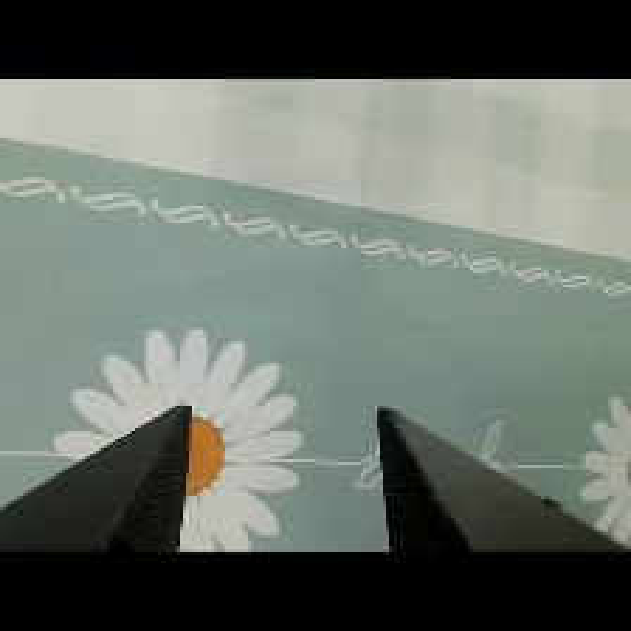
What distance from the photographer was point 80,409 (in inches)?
11.71

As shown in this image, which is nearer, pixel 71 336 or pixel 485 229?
pixel 71 336

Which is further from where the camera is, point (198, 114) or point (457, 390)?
point (457, 390)

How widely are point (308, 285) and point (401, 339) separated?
6.2cm

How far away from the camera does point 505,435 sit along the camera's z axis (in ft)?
1.29

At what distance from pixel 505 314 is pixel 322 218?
0.13 meters

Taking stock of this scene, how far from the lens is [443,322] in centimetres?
37.4

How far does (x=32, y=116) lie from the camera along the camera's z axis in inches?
11.30

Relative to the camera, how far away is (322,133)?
1.119ft

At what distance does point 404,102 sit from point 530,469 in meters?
0.22

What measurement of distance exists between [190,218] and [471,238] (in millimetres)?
162

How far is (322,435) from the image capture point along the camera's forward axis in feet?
1.13

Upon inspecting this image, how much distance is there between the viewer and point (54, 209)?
0.957ft

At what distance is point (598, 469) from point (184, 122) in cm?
32.4

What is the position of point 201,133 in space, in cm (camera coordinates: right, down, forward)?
(-4.3, -9.0, 31.6)

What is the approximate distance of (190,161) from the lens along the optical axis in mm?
315

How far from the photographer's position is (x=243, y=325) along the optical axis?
32.7 centimetres

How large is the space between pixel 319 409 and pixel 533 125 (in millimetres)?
210

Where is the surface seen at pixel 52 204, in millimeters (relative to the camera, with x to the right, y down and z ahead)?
(-104, -53, 291)

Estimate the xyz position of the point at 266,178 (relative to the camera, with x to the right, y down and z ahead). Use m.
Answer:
(-0.014, -0.072, 0.330)

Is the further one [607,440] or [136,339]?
[607,440]
